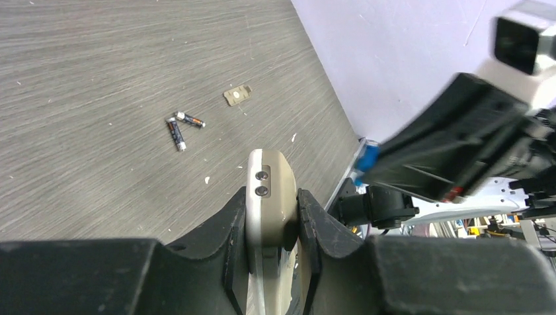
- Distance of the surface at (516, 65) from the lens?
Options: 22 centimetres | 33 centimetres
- 22 centimetres
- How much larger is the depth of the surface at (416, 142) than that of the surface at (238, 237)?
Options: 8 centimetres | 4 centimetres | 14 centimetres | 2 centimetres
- 14 centimetres
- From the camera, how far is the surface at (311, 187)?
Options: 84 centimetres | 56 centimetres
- 56 centimetres
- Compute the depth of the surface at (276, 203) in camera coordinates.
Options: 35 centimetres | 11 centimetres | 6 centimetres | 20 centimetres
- 11 centimetres
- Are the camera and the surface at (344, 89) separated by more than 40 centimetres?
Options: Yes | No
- Yes
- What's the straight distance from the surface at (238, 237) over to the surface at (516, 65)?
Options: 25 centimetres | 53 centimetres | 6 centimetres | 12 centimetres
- 25 centimetres
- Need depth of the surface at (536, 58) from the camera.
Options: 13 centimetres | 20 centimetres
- 20 centimetres
